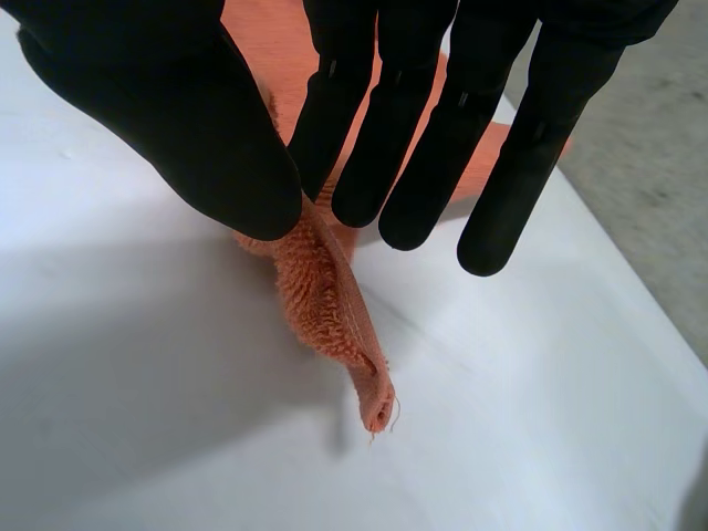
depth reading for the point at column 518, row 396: 0.233 m
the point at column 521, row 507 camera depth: 0.190 m
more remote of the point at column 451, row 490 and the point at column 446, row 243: the point at column 446, row 243
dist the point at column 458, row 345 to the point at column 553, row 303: 0.143 m
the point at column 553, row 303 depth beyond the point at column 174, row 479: 0.213 m
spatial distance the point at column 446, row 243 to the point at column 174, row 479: 0.203 m
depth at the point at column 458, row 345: 0.224 m
